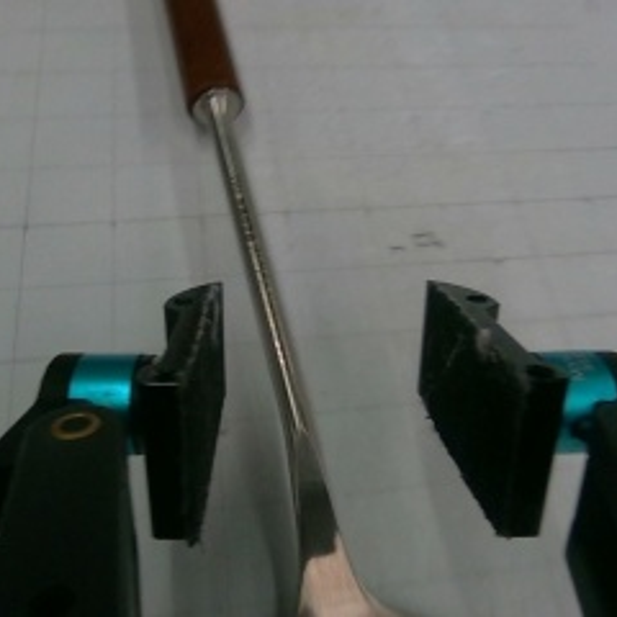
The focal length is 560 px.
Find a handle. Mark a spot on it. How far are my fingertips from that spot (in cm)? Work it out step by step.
Where the fingertips would meet: pixel (310, 340), depth: about 11.2 cm
Handle: pixel (209, 73), depth: about 16.9 cm
Ahead = object depth - fingertip depth = 16.9 - 11.2 = 5.7 cm
Right of the fingertips: about -2.6 cm
Down from the fingertips: about -7.8 cm
Straight-line distance = sqrt(ahead^2 + right^2 + down^2) = sqrt(5.7^2 + (-2.6)^2 + (-7.8)^2) = 10.0 cm
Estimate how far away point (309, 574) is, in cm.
11.9
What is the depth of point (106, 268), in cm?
14.9
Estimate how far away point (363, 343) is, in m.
0.14
